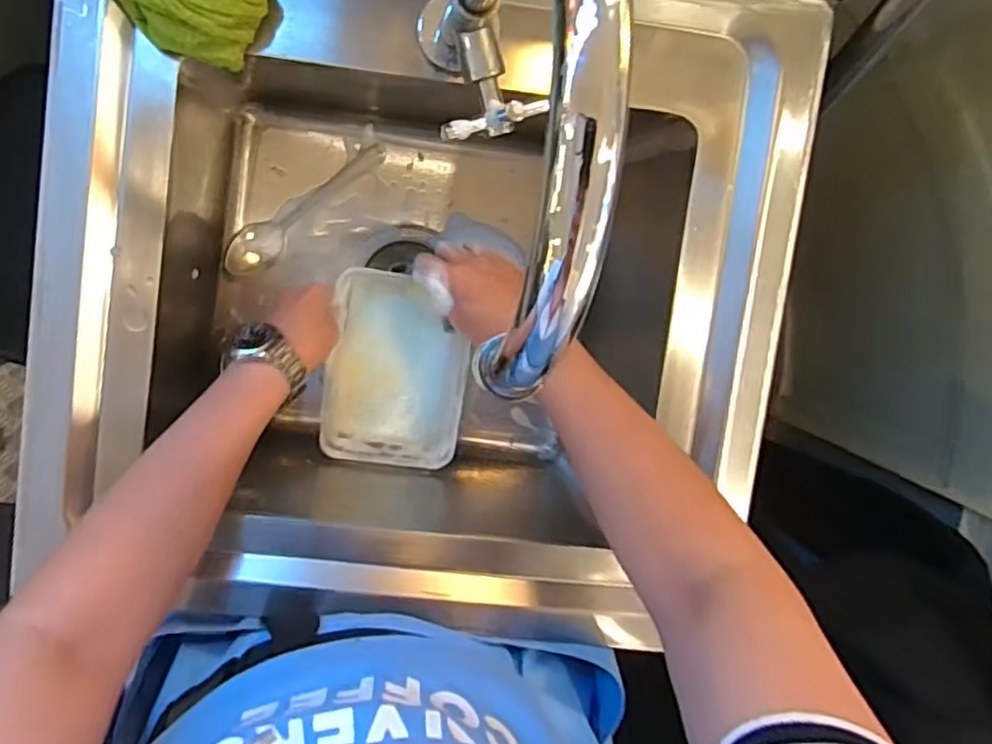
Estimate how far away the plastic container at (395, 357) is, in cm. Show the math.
Edges: (409, 275), (383, 465)
Real size ≈ 17.8 cm
Apparent size = sqrt((409 - 383)^2 + (465 - 275)^2) = 192 px
Focal length ≈ 640 px
Depth = focal length * real size / apparent size = 640 * 17.8 / 192 = 59.3 cm
